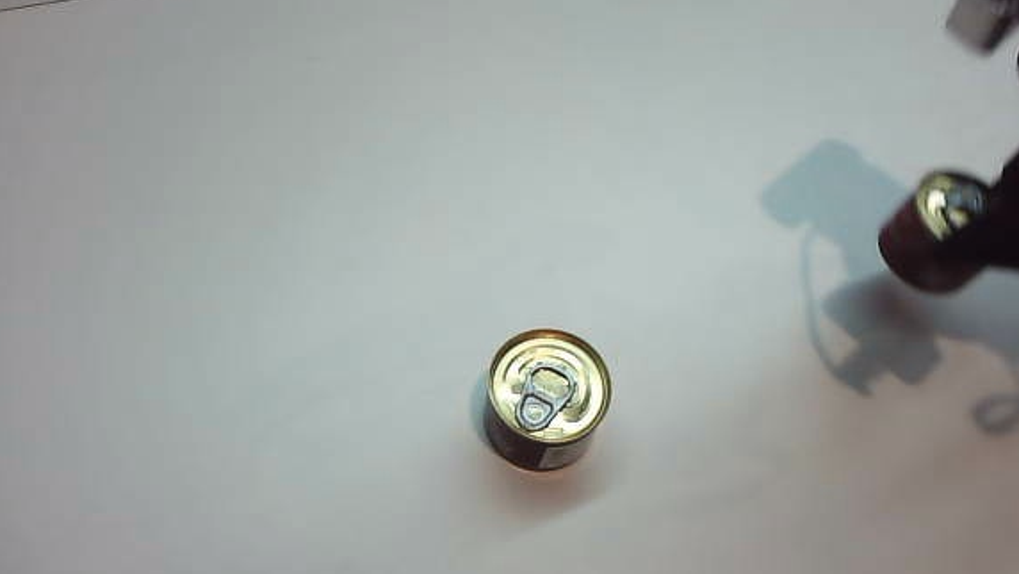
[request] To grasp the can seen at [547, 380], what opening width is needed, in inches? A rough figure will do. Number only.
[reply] 2
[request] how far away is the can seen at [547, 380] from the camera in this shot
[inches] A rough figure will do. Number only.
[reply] 13
